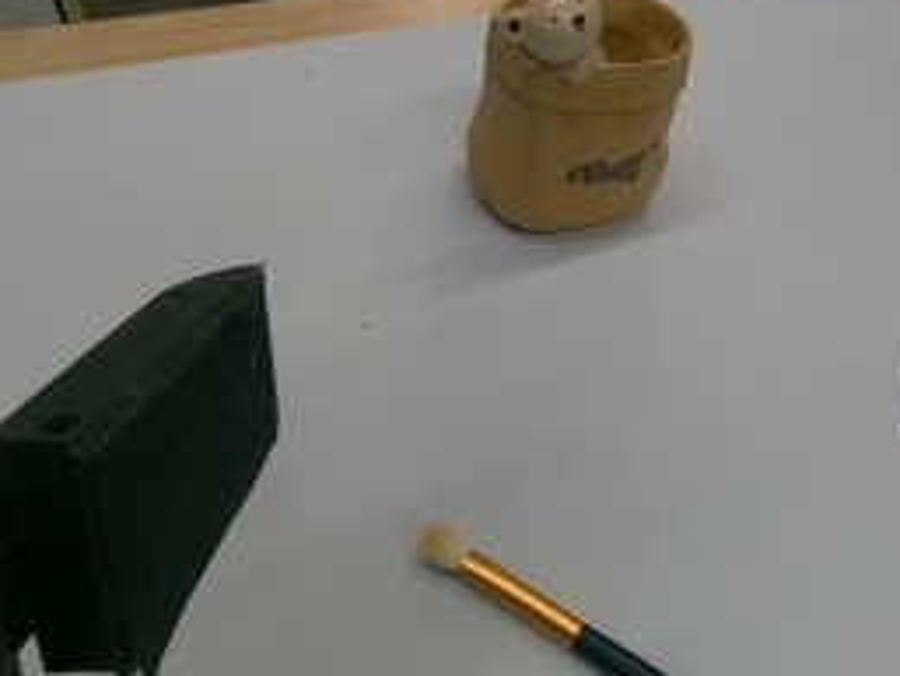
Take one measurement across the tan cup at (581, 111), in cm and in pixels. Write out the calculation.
Physical size: about 7.5 cm
Opposite edges: (483, 91), (668, 129)
Size in pixels = sqrt((668 - 483)^2 + (129 - 91)^2) = 189 px
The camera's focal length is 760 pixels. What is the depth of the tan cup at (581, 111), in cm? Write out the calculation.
Depth = focal length * physical size / size in pixels = 760 * 7.5 / 189 = 30.2 cm
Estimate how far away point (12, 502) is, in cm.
6.1
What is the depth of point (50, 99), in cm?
35.5
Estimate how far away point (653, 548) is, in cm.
22.1
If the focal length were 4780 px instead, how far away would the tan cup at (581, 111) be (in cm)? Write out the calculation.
Depth = focal length * physical size / size in pixels = 4780 * 7.5 / 189 = 189.7 cm
